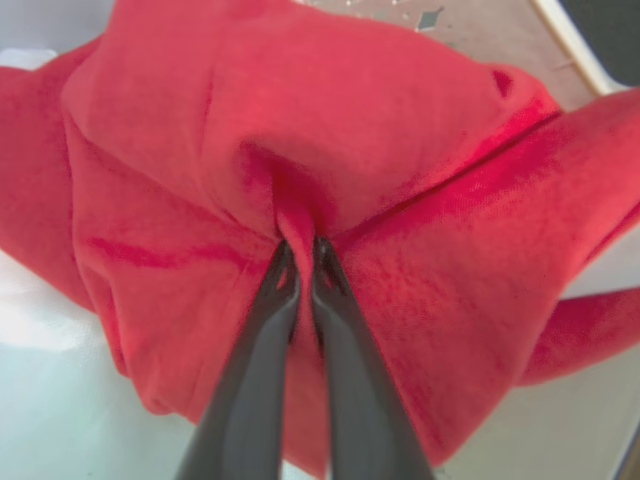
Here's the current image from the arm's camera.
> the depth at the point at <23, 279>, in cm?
11.6 centimetres
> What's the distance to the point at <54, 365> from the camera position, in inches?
4.9 inches
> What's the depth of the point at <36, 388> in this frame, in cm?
12.1 centimetres
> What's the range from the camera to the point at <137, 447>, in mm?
131 millimetres
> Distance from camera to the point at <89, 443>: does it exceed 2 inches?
yes
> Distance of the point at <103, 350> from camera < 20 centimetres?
yes
